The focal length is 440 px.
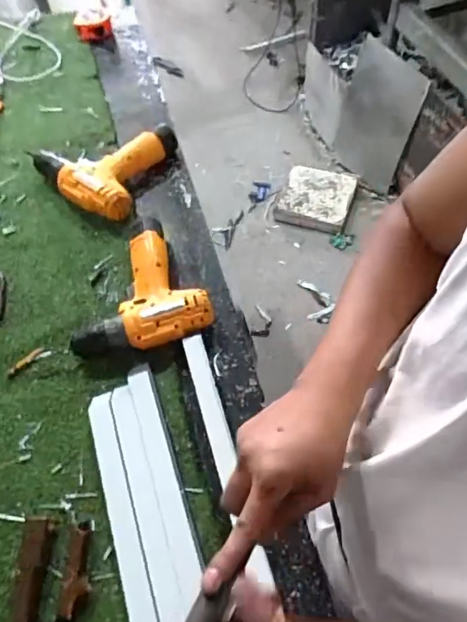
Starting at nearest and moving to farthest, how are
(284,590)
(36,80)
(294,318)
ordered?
1. (284,590)
2. (36,80)
3. (294,318)

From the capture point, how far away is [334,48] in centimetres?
200.2

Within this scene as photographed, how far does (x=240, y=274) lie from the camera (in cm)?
171.0

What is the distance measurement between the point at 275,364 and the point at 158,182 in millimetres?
858

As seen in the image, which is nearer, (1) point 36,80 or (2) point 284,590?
(2) point 284,590

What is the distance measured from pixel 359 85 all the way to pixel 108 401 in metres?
1.556

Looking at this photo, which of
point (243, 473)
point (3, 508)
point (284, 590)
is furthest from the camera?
point (3, 508)

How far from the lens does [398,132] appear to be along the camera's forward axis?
1.735m

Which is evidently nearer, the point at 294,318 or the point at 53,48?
the point at 53,48

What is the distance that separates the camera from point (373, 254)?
1.331 ft

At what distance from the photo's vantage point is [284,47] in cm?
236.6

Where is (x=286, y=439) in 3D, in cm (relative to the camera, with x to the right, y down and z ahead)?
(3.9, 9.0, 29.6)

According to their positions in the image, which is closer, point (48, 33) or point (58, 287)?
point (58, 287)

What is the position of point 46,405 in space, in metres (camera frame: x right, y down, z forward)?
(-0.234, 0.125, 0.596)

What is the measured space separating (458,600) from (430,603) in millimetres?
30

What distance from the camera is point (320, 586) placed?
45.5cm

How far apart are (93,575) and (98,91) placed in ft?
2.660

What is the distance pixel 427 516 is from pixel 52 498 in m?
0.438

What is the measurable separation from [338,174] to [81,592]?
5.640 feet

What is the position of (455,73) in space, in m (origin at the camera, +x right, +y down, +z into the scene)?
(0.760, -0.797, 1.441)

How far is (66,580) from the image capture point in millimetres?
480

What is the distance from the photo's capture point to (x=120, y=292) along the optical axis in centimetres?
67.5

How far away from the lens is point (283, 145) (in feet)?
6.822
